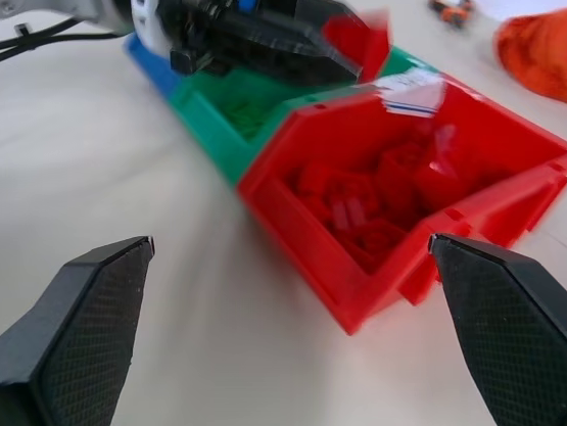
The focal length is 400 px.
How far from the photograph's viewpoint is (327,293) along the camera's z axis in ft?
0.713

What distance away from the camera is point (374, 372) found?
22.0 centimetres

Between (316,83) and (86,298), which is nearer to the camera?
(86,298)

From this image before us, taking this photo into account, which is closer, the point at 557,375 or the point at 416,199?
the point at 557,375

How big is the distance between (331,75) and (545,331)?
14.9 centimetres

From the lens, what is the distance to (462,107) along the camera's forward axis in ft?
1.006

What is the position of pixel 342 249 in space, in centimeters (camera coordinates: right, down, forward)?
(3.1, 1.9, 21.7)

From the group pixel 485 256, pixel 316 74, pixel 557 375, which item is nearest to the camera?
pixel 557 375

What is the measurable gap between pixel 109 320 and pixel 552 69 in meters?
0.576

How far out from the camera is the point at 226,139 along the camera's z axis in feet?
0.934

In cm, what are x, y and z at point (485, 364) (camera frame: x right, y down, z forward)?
(4.0, 3.0, 7.9)

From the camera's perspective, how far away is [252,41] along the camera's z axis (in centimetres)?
18.7

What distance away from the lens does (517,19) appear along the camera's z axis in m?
0.541

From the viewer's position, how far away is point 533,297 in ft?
0.224

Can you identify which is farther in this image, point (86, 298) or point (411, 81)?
point (411, 81)

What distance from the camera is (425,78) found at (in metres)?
0.311

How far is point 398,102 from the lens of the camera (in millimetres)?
294

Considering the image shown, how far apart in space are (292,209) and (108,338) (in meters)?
0.172

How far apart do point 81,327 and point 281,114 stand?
21.4cm

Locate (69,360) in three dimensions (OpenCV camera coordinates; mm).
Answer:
(-33, 23, 61)

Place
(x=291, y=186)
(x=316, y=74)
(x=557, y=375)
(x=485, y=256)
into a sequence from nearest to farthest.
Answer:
(x=557, y=375) → (x=485, y=256) → (x=316, y=74) → (x=291, y=186)

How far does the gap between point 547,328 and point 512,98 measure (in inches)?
20.21

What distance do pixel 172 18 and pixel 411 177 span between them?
0.584 feet
